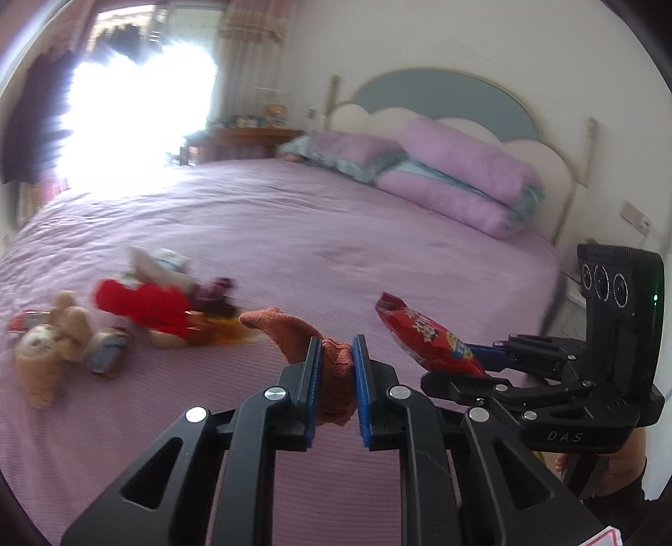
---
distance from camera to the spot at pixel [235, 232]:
468 mm
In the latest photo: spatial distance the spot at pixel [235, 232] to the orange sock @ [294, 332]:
393 mm
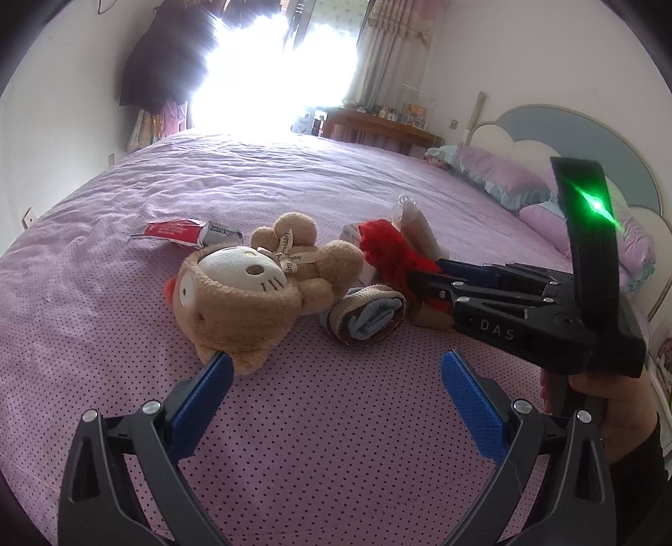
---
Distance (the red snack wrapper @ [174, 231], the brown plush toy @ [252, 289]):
98 mm
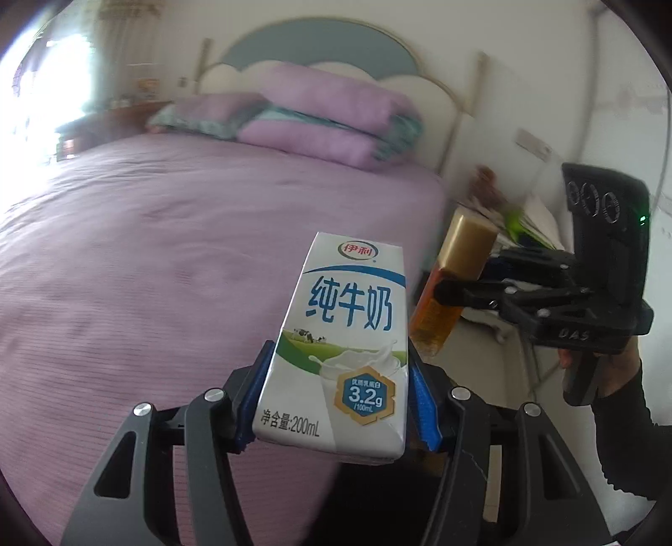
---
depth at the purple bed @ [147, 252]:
228 mm
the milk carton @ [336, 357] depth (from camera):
91 mm
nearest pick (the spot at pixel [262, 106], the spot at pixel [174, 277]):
the spot at pixel [174, 277]
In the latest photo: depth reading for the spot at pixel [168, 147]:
719 mm
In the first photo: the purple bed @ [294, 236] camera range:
494 mm
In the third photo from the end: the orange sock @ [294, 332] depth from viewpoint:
137 mm
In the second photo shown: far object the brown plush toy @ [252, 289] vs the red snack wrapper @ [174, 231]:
the red snack wrapper
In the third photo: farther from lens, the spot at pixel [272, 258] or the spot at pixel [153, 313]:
the spot at pixel [272, 258]
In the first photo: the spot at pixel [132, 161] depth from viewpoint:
1605 mm
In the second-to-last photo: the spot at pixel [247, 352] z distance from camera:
124 mm
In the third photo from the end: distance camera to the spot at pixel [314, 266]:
405 mm
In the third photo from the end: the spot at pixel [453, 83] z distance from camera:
1006 mm
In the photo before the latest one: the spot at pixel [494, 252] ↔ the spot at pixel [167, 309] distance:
516 mm
